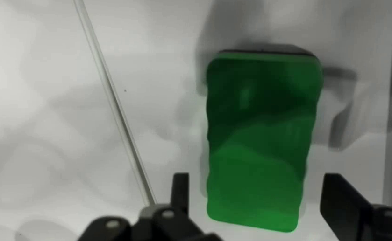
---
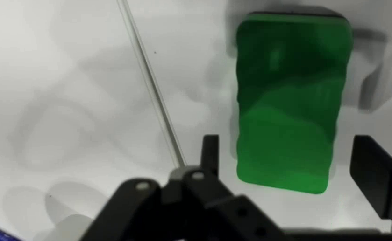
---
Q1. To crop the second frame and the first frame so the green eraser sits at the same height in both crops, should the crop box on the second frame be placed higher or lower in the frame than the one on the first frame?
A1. Higher

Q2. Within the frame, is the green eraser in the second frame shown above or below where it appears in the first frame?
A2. Above

